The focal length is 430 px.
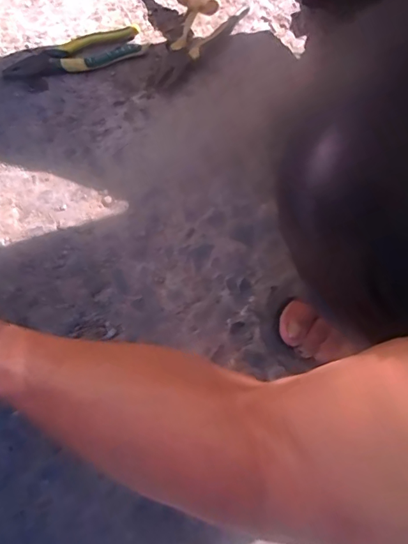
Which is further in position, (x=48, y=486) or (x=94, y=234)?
(x=94, y=234)

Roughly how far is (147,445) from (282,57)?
565 mm

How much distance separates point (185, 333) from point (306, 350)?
128 mm

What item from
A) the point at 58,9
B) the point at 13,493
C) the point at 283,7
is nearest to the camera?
the point at 13,493

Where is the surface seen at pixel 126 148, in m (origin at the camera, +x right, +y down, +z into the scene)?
(-0.100, -0.160, 0.532)

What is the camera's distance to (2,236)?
1.567 feet

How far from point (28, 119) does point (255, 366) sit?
417 mm

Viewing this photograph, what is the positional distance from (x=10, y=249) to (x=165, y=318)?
0.195m

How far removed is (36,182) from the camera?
0.501m

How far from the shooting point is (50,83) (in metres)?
0.544

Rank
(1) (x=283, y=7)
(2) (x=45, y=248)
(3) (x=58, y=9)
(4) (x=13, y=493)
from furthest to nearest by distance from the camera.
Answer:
(1) (x=283, y=7)
(3) (x=58, y=9)
(2) (x=45, y=248)
(4) (x=13, y=493)

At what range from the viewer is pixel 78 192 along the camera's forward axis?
50.8 cm

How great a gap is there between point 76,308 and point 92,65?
0.341 metres

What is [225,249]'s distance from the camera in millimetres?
530

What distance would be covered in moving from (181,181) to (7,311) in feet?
0.846

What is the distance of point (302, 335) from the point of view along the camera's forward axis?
1.592 feet

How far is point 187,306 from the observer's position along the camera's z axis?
0.506m

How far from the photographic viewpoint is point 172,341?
0.492 metres

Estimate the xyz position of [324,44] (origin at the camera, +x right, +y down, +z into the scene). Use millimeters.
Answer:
(173, -334, 622)

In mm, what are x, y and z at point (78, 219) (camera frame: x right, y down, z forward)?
(-152, -64, 501)

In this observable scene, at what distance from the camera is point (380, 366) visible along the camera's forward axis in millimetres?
181

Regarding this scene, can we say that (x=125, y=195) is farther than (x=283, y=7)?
No

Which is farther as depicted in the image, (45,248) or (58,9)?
(58,9)
